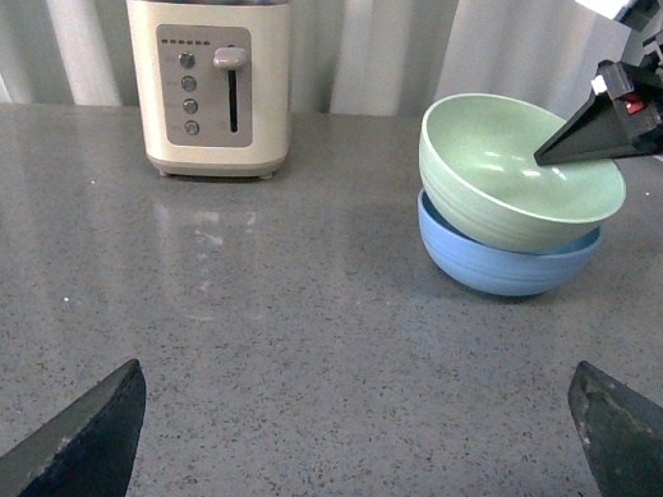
To sit at the horizontal centre of the frame, the green bowl near [486, 207] should move left.
To be in the horizontal centre of the wrist-camera image, the blue bowl near [488, 270] would need to be nudged to the left.
